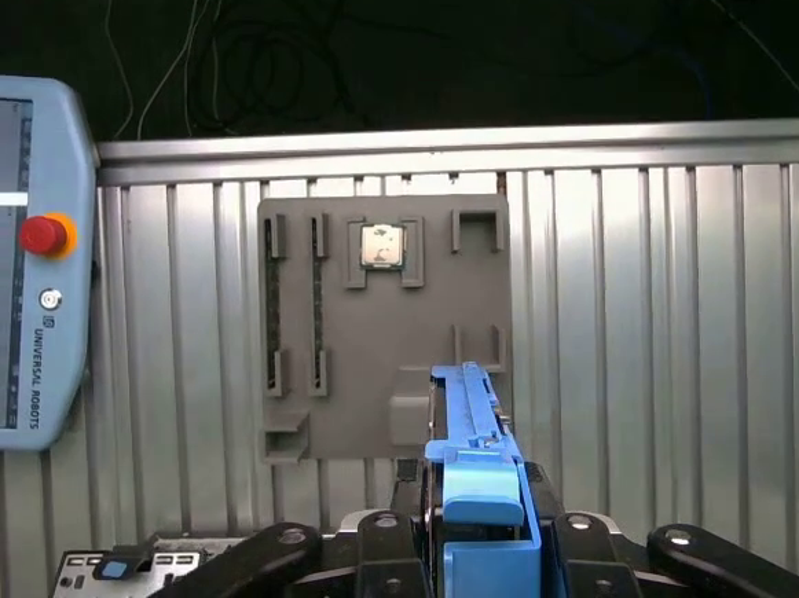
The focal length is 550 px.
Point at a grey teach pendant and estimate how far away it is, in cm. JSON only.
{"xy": [33, 282], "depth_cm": 42.3}
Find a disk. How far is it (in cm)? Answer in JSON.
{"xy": [468, 432], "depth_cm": 16.3}
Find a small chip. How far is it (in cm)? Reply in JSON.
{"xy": [382, 248], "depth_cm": 43.7}
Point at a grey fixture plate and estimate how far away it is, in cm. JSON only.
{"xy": [385, 338], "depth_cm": 45.0}
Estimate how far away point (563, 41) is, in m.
1.289
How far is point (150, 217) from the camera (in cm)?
45.8
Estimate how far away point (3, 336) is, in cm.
42.7
